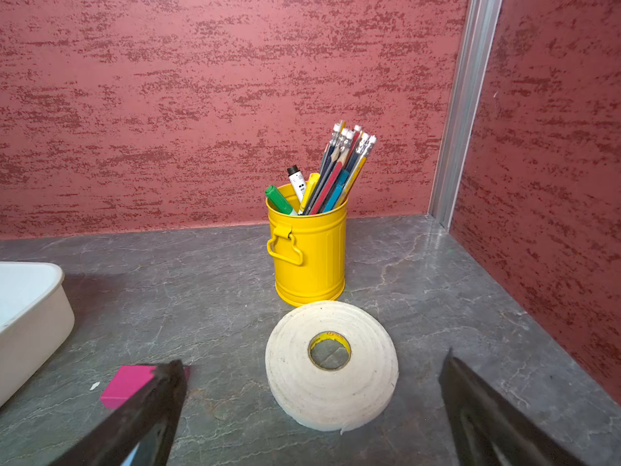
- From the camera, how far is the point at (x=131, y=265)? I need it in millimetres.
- 392 millimetres
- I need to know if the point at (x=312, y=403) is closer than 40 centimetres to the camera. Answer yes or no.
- yes
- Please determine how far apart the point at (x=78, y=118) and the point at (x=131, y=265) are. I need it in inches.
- 9.1 inches
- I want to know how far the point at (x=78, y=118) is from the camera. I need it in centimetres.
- 40.2 centimetres
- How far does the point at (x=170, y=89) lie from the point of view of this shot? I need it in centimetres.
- 39.4 centimetres
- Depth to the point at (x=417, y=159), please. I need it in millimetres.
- 484 millimetres
